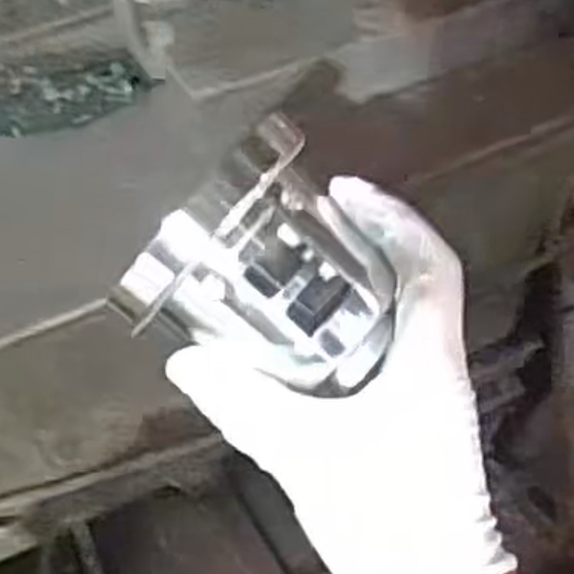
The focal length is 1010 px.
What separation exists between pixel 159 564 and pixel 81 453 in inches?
27.69

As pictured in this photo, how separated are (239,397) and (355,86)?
0.238m

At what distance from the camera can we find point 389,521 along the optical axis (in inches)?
12.92

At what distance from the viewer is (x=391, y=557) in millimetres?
326

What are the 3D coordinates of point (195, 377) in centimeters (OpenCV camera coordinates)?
(-3.1, 3.1, 34.1)

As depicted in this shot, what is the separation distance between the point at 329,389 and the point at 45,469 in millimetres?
246

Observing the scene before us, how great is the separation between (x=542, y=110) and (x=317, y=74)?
130 millimetres

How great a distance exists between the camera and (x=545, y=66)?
1.791 feet

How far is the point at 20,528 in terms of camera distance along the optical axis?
56.2 cm

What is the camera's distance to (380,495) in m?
0.330

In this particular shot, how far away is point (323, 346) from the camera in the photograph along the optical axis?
34.3cm

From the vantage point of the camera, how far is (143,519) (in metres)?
1.206

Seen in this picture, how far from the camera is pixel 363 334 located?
346mm

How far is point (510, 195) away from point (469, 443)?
0.887 feet

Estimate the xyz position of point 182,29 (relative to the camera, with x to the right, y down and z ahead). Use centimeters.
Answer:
(-5.2, -12.8, 52.2)

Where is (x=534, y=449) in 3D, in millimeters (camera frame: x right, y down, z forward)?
(277, 182, 1110)

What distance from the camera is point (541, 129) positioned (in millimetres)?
543
